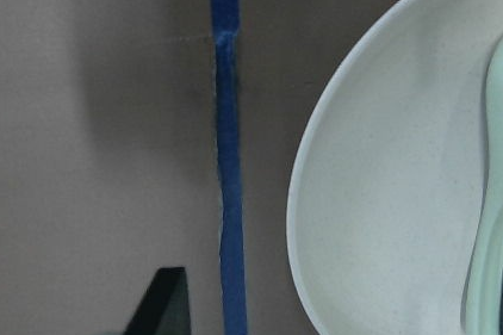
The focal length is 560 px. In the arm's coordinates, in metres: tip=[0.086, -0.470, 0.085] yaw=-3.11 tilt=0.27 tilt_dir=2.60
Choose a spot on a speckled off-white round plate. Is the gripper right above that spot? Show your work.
Speckled off-white round plate: at (387, 177)
Spot straight below the gripper: (305, 205)
Gap right in the image: about 0.040 m
Gap up in the image: about -0.001 m
Image right, in the arm's axes = (cos(yaw), sin(yaw)) = (cos(-3.11), sin(-3.11)) = (-1.000, -0.032)
Image up, in the arm's axes = (-sin(yaw), cos(yaw)) = (0.032, -1.000)
Move = gap right * image right + gap up * image up = 0.040 * (-1.000, -0.032) + (-0.001) * (0.032, -1.000) = (-0.040, 0.000) m
Goal = tip + move = (0.086, -0.470) + (-0.040, 0.000) = (0.046, -0.470) m
Distance to move = sqrt((-0.040)^2 + 0.000^2) = 0.040 m
Lined up (within 0.02 m)? 0.040 >= 0.02, so no
